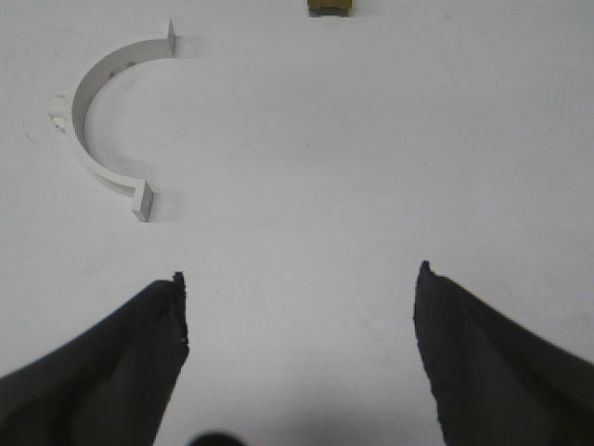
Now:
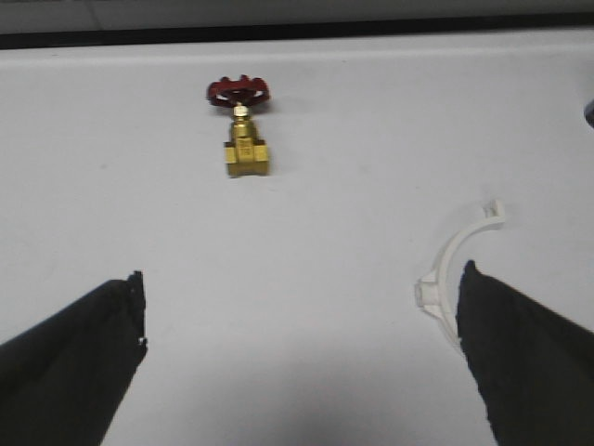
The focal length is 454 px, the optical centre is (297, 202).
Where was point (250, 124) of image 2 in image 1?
out of view
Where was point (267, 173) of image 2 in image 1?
[349, 13]
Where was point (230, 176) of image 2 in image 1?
[310, 14]
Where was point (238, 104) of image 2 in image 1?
out of view
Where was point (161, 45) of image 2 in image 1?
out of view
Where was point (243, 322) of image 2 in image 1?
[323, 145]
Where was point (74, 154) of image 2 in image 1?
out of view
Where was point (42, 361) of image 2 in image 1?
on the gripper
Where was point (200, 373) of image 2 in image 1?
[280, 185]
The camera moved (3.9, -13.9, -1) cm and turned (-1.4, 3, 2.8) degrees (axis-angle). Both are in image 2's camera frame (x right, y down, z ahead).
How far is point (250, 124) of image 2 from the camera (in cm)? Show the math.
Same point in image 1: out of view, so can't triangulate
Depth ≈ 36.6 cm
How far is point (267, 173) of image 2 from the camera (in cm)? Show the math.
Same point in image 1: (349, 13)
Lens distortion: small
With the camera's turn undone = (349, 13) rotated by (1.4, -3, -2.8) degrees = (316, -1)
Disparity in y = -1 − 173 = -174 px
Pixels from centre = -1 − 202 = -203 px
Depth = (focal length × move down − pixels from centre × move ahead) ÷ disparity = (454 × (-13.9) − (-203) × (-1)) ÷ (-174) = (-6310.6 − 203) ÷ (-174) = -6513.6 ÷ (-174) = 37.4 cm
